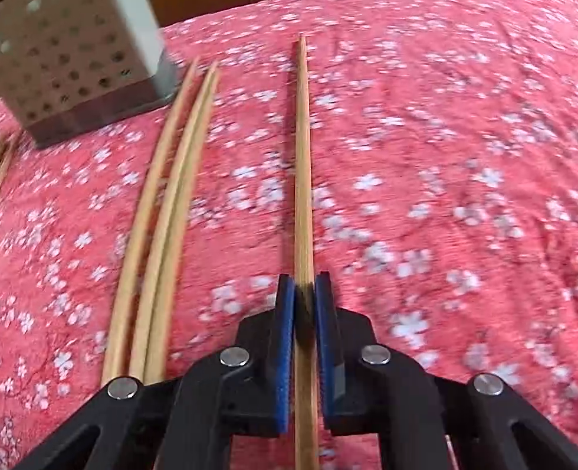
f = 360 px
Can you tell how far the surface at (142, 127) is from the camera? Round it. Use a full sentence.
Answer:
The camera sees the surface at (142, 127) at a depth of 21 centimetres.
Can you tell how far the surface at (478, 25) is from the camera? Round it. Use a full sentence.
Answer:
The camera sees the surface at (478, 25) at a depth of 21 centimetres.
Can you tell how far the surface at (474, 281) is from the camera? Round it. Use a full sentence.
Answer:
The camera sees the surface at (474, 281) at a depth of 12 centimetres.
